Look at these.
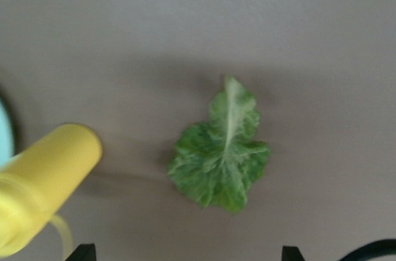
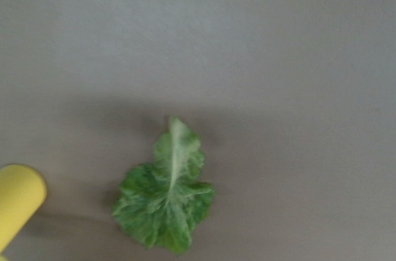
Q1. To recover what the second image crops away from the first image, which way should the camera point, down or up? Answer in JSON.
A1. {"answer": "down"}

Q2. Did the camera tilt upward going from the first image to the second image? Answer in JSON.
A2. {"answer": "yes"}

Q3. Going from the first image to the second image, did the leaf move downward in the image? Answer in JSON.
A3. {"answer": "yes"}

